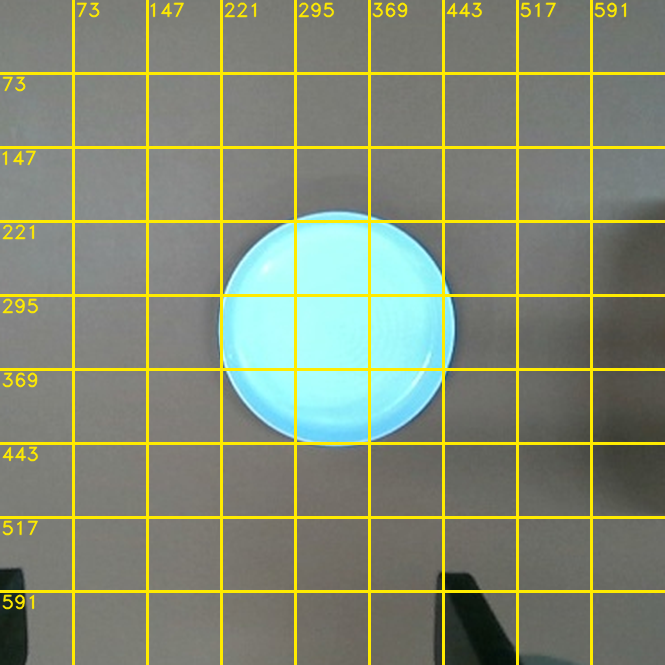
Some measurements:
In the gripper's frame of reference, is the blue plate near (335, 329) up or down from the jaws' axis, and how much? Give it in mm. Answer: up 41mm
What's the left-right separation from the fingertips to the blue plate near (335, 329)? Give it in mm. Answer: right 59mm
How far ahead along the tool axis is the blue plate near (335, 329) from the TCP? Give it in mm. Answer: 400mm
